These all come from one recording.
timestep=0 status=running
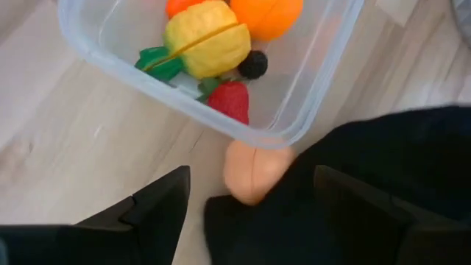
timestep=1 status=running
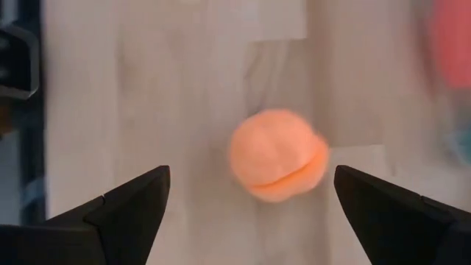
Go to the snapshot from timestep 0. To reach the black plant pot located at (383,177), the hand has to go right.
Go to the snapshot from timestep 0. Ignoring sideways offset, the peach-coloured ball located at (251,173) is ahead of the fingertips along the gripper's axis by 0.037 m.
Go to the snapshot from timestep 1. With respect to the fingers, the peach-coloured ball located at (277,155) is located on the right.
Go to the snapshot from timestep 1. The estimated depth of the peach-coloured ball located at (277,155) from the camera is 0.146 m.
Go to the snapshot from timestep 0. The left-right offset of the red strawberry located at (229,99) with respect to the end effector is 0.014 m left.
